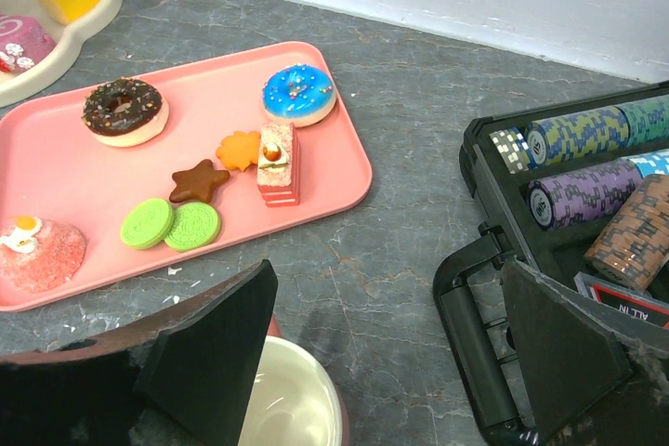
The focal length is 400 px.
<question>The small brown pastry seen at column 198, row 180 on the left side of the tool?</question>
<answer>yes</answer>
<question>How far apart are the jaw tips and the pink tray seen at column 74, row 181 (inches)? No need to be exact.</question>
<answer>Approximately 14 inches.</answer>
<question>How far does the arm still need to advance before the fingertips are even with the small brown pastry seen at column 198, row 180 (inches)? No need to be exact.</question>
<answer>Roughly 6 inches ahead of the tips.</answer>
